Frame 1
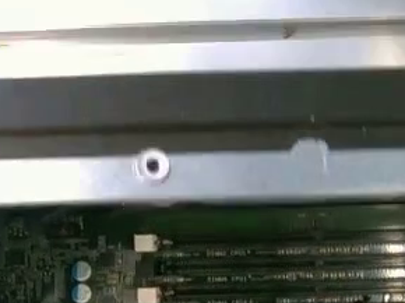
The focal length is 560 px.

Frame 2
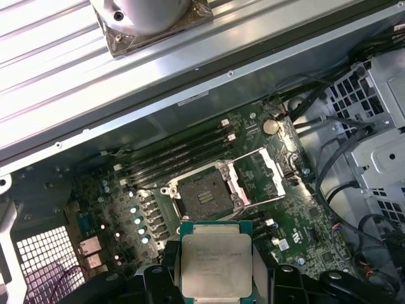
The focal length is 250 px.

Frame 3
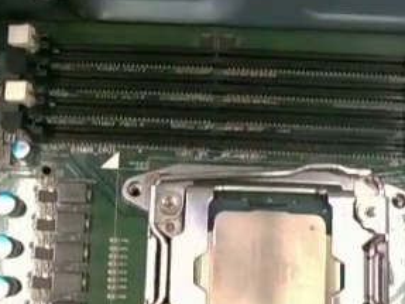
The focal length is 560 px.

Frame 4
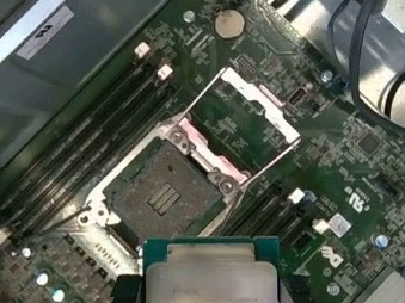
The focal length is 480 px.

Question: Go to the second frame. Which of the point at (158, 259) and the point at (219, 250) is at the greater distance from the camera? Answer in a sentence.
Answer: Of the point at (158, 259) and the point at (219, 250), the one farther from the camera is the point at (158, 259).

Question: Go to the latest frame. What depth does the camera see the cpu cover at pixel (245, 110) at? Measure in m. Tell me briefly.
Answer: The depth of the cpu cover at pixel (245, 110) is 0.318m.

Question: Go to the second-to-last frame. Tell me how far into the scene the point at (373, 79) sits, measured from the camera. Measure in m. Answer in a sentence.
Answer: The estimated depth of the point at (373, 79) from the camera is 0.211m.

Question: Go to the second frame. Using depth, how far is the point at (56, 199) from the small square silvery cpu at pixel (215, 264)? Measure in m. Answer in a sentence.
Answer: A straight line from the point at (56, 199) to the small square silvery cpu at pixel (215, 264) would be 0.194m long.

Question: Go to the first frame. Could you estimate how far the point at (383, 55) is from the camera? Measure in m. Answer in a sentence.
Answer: Looking through the camera, the point at (383, 55) is about 0.274m away.

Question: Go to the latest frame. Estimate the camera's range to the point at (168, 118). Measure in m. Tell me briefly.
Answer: The point at (168, 118) appears at a camera distance of 0.315m.

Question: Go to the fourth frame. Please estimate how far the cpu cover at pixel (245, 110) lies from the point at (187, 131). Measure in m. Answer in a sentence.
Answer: The 3D distance between the cpu cover at pixel (245, 110) and the point at (187, 131) comes to 0.043m.

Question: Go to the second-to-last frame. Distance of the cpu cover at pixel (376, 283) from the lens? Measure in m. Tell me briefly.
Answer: The cpu cover at pixel (376, 283) sits 0.192m from the camera.

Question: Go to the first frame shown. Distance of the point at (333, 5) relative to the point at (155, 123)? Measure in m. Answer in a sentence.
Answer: Measured point to point, the point at (155, 123) and the point at (333, 5) are 0.216m apart.

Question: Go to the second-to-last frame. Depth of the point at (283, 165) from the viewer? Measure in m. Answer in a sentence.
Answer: Along the camera's viewing axis, the point at (283, 165) is 0.203m out.

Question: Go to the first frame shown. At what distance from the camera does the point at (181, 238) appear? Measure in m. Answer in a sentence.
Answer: The distance from the camera to the point at (181, 238) is 0.224m.

